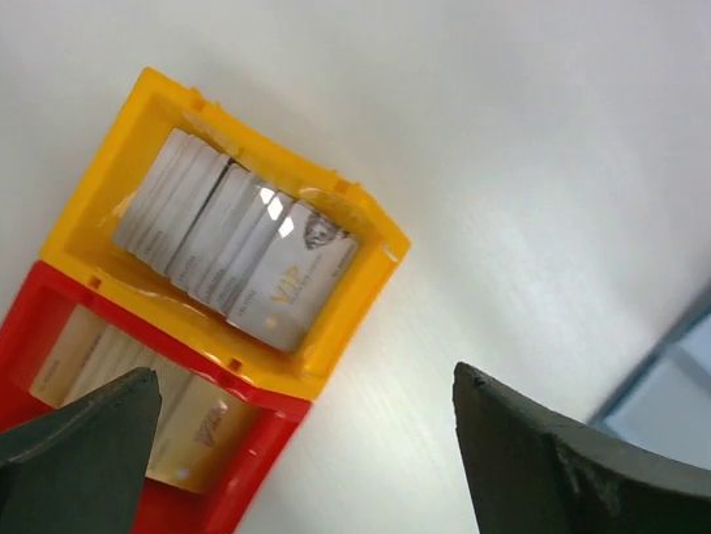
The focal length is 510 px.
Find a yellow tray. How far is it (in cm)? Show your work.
Location: (80, 248)
Edges: (94, 161), (362, 318)
Apparent span = sqrt((362 - 94)^2 + (318 - 161)^2) = 311 px
True span: about 17.9 cm
Depth = focal length * true span / apparent span = 510 * 17.9 / 311 = 29.4 cm
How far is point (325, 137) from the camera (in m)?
0.346
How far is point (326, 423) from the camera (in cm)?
36.2
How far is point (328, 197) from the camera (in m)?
0.286
